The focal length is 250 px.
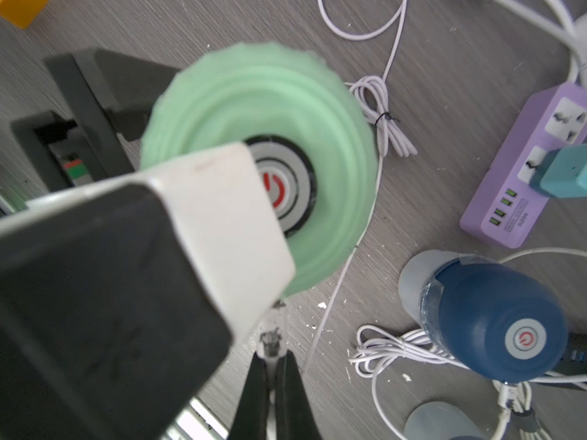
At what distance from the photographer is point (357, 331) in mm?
303

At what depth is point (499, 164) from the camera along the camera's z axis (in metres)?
0.282

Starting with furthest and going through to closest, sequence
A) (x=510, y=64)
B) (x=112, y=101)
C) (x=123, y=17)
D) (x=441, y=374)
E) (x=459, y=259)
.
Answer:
(x=441, y=374) → (x=510, y=64) → (x=123, y=17) → (x=459, y=259) → (x=112, y=101)

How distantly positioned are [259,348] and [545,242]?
0.375 meters

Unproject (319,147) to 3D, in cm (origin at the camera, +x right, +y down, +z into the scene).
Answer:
(0.7, -2.0, 7.3)

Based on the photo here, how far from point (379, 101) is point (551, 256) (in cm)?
26.1

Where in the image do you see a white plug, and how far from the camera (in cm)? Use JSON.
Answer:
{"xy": [272, 337], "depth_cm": 8.0}

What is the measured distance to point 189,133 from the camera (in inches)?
2.56

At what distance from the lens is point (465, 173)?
0.295 meters

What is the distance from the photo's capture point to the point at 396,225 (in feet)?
0.973

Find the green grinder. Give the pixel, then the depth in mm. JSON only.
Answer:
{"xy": [261, 99], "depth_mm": 66}

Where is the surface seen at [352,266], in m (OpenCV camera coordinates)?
(0.068, 0.052, 0.298)

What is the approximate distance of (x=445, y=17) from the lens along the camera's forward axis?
0.279 m

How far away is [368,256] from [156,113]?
27.3 centimetres

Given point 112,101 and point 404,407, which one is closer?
point 112,101

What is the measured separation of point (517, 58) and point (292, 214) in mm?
359

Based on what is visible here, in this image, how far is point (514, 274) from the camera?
0.205 m

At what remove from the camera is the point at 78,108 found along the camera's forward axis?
0.080 m
